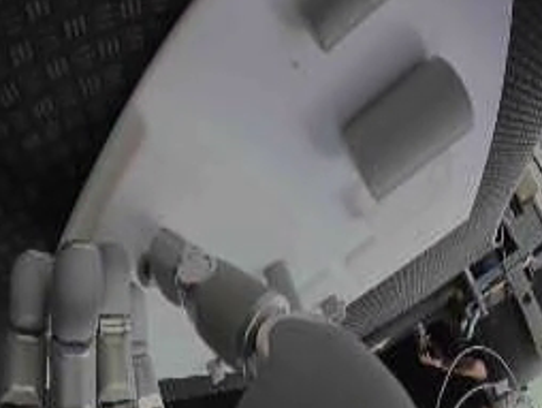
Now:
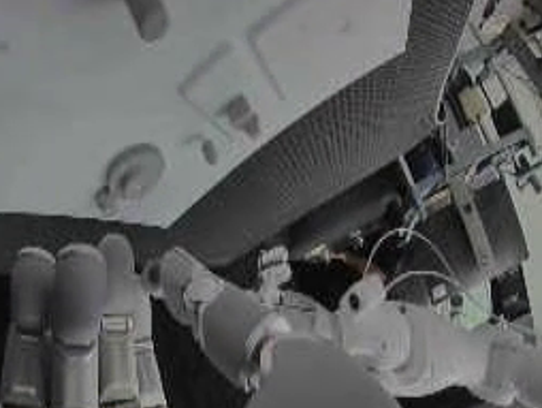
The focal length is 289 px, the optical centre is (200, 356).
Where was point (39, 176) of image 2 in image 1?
[167, 360]
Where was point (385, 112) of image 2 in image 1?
[449, 254]
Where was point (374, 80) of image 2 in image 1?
[442, 241]
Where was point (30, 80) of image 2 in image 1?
[182, 320]
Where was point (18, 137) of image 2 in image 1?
[160, 346]
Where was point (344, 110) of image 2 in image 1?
[414, 266]
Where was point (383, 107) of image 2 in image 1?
[447, 253]
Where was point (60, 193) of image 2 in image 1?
[180, 366]
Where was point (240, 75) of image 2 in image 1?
[335, 281]
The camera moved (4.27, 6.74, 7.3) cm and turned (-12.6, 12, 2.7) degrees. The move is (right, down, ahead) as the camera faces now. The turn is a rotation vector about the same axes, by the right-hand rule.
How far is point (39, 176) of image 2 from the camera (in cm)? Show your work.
Same point in image 1: (167, 360)
Lens distortion: too large to triangulate
Depth by eye ≈ 20.9 cm
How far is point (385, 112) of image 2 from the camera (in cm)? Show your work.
Same point in image 1: (449, 254)
Lens distortion: too large to triangulate
Depth by eye ≈ 35.0 cm
